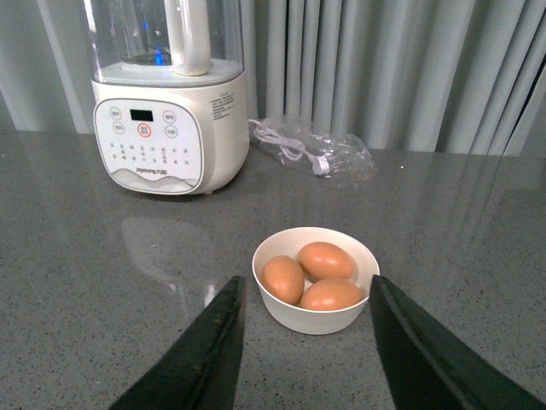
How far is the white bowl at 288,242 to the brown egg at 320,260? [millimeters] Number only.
42

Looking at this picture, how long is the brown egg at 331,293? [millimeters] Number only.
50

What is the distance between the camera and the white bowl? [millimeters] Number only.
361

